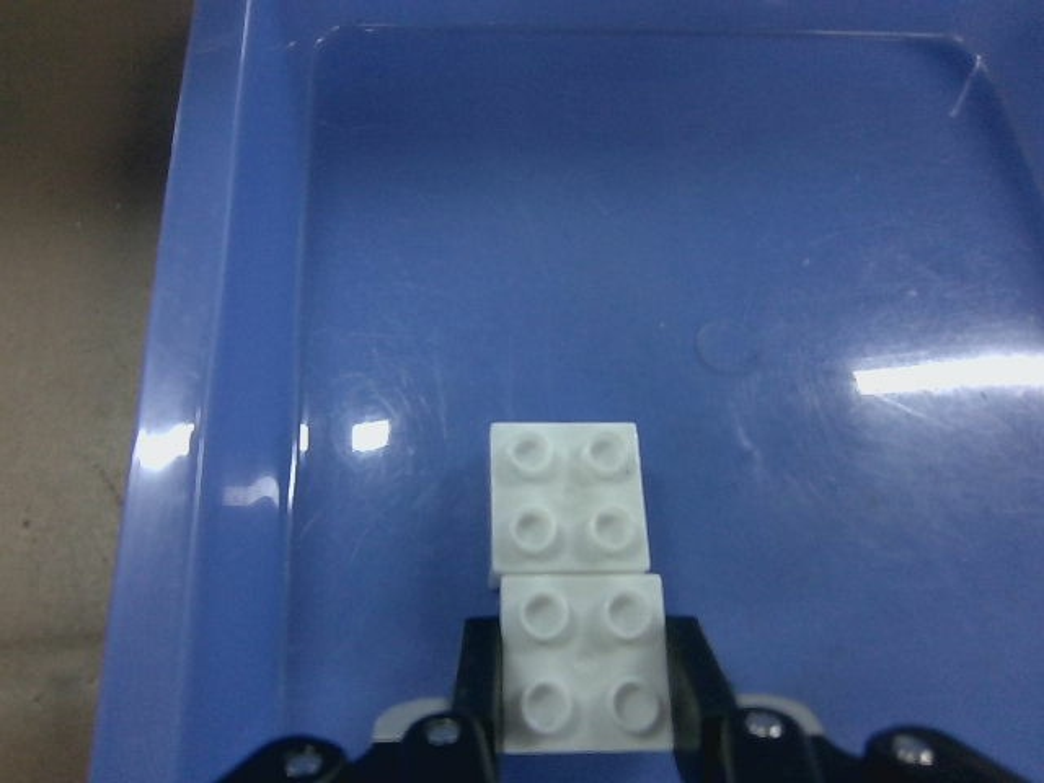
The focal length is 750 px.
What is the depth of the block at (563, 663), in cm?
14.0
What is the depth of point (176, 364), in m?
0.15
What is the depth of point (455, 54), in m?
0.23
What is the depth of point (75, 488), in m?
0.17
